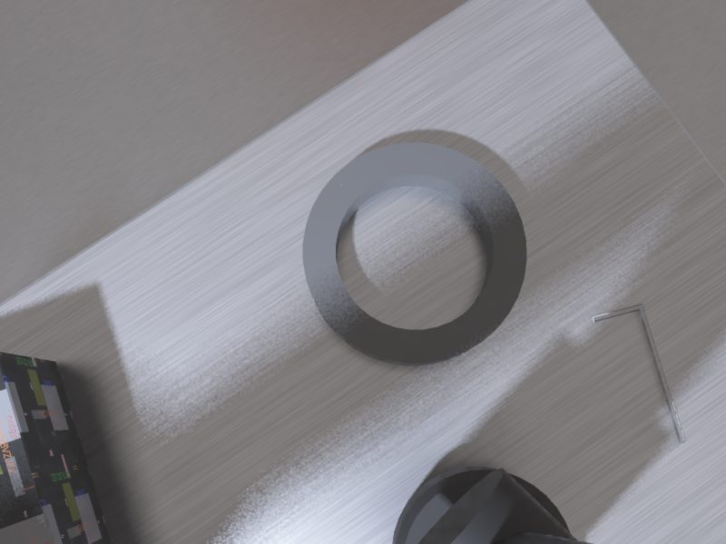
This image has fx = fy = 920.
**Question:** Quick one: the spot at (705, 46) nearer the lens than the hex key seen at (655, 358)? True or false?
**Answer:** false

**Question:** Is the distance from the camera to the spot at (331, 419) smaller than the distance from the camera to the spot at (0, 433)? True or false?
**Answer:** false

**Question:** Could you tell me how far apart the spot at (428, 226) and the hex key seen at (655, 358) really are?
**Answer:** 5.1 inches

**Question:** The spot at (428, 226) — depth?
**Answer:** 18.5 inches

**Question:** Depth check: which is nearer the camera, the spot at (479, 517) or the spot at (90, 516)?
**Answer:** the spot at (479, 517)

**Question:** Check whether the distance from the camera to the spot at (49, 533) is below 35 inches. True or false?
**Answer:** true

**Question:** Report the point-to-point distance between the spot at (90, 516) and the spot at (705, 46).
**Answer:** 44.9 inches

